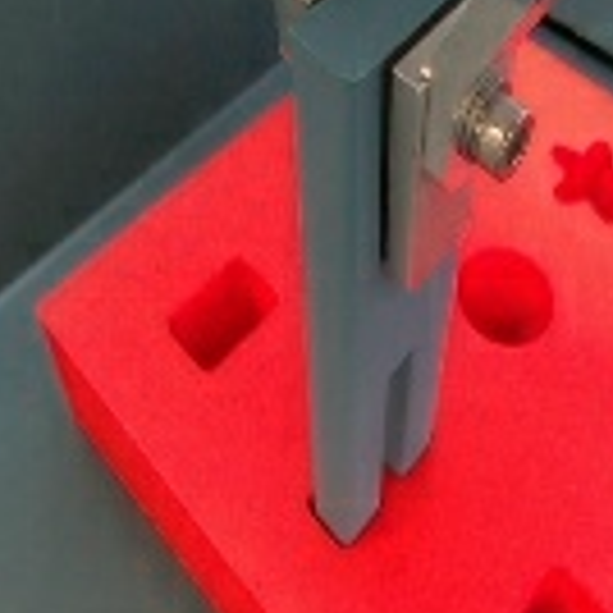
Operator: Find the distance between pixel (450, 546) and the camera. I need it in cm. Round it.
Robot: About 21 cm.
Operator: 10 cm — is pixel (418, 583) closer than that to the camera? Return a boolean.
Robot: False
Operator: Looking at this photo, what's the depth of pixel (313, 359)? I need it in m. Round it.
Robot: About 0.16 m.
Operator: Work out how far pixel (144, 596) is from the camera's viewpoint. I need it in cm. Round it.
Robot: About 25 cm.
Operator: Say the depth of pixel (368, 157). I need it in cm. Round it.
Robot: About 13 cm.
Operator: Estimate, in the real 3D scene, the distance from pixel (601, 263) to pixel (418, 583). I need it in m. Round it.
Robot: About 0.12 m.
